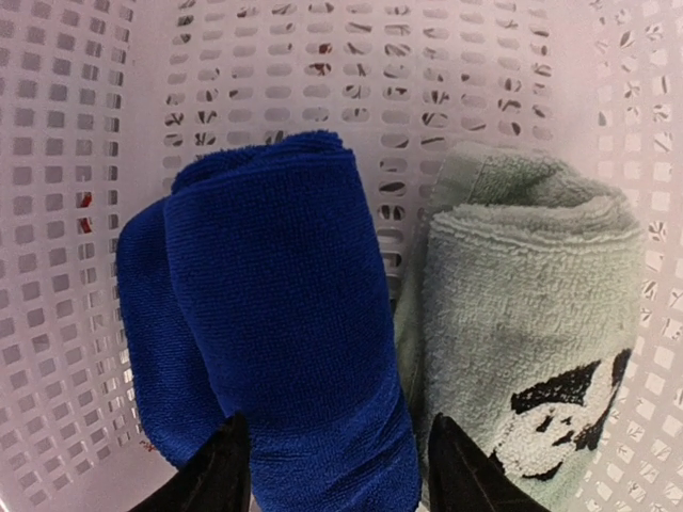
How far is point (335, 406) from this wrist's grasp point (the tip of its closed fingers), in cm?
0.8

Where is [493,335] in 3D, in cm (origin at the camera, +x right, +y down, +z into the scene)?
(4.7, 2.6, 10.2)

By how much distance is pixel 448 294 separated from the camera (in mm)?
110

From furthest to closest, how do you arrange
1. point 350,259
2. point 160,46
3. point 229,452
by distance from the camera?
point 160,46, point 350,259, point 229,452

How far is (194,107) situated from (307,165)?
0.09 metres

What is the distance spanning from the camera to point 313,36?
13.4cm

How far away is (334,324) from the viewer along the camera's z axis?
0.311ft

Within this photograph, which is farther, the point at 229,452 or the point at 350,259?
the point at 350,259

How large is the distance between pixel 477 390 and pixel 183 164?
14.7cm

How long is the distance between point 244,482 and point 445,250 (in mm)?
91

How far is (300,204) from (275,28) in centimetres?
9.7

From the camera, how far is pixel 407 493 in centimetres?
11.8

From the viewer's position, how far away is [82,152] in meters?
0.12

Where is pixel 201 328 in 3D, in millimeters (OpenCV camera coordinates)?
(-38, 21, 94)

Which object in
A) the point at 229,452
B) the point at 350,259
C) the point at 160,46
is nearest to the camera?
the point at 229,452

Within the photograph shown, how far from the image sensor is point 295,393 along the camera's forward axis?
0.311 feet

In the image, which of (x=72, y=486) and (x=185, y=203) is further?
(x=72, y=486)

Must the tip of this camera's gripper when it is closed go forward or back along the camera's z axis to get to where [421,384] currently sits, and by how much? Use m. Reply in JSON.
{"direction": "forward", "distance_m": 0.044}

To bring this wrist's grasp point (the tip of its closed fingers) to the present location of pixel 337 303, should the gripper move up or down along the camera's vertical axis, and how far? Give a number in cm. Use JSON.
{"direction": "up", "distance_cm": 3.8}

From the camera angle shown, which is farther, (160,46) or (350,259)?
(160,46)

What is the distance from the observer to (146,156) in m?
0.15

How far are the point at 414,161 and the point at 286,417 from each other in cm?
10.6

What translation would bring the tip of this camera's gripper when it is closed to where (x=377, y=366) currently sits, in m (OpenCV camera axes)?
(0.011, -0.018, 0.010)

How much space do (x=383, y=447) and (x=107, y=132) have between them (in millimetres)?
165

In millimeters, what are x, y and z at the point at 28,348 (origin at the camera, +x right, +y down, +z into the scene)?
(-116, 37, 99)

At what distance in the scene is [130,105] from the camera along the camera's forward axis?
13.8 centimetres

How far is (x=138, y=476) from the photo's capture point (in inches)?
5.39
